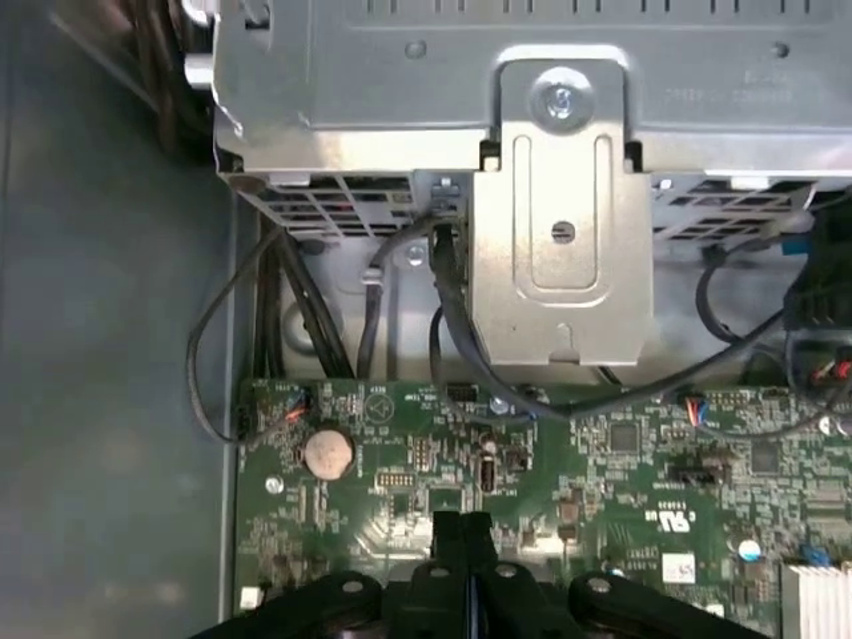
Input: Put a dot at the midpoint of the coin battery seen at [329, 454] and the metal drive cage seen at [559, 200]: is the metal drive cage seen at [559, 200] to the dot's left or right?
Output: right
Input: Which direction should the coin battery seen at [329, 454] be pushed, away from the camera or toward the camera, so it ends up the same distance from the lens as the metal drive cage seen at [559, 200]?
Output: toward the camera
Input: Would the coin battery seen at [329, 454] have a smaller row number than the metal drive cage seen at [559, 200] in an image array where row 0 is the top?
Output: no
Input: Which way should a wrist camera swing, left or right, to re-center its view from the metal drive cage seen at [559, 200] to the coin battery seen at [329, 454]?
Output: left
